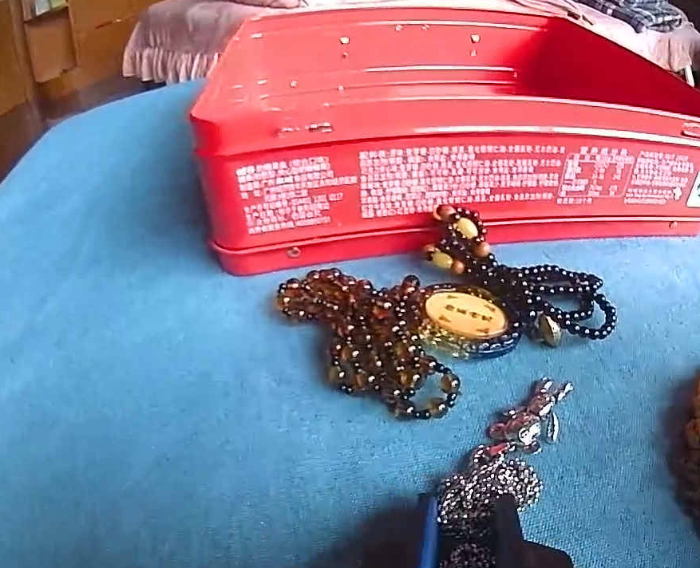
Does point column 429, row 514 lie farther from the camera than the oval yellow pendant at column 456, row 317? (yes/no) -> no
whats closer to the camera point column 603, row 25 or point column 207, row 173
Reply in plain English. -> It's point column 207, row 173.
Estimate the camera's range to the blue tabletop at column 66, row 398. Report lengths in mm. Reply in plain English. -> Close to 156mm.
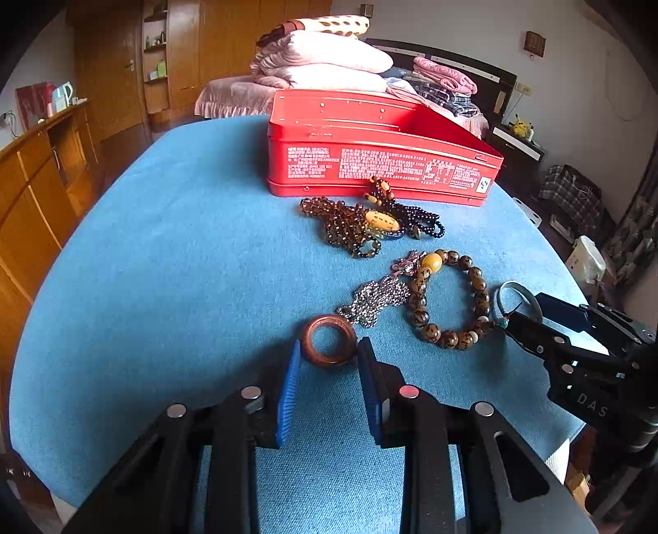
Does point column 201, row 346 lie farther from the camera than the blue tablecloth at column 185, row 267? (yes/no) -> no
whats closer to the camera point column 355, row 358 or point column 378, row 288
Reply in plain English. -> It's point column 355, row 358.
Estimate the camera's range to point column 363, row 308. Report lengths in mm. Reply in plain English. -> Close to 139mm.
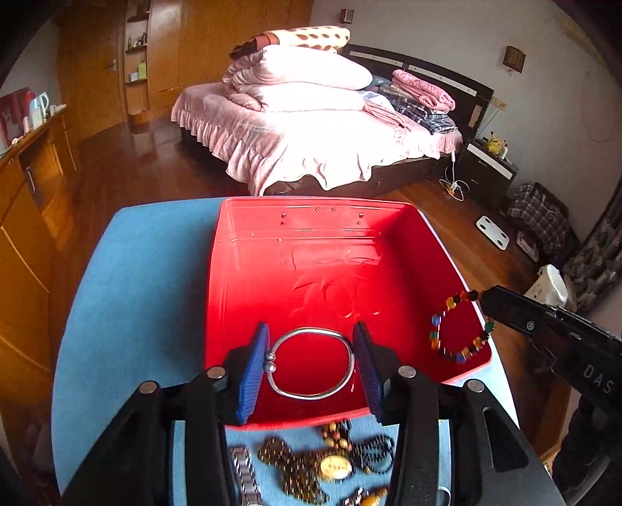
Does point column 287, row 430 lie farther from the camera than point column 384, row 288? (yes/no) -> no
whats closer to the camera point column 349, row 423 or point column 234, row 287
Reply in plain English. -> It's point column 349, row 423.
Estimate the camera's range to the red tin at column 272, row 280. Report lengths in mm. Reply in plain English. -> Close to 266mm.
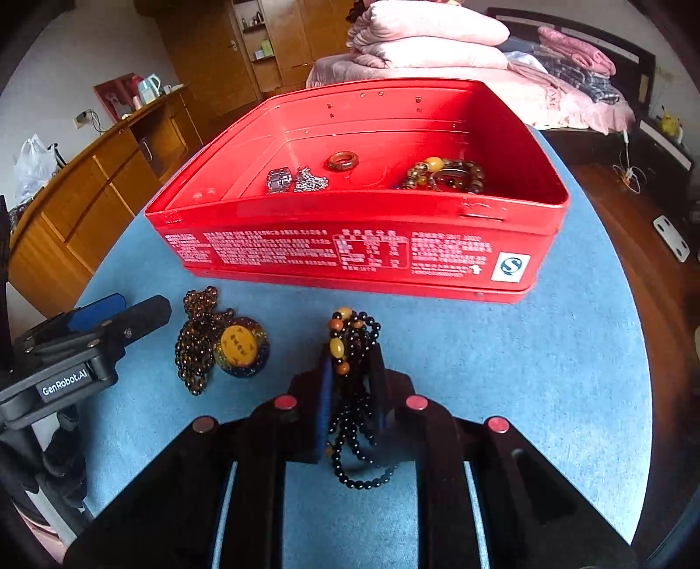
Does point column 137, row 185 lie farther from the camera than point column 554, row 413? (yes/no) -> yes
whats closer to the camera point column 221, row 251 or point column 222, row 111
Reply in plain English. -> It's point column 221, row 251.
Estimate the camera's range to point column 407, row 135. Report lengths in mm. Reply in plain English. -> Close to 258mm.
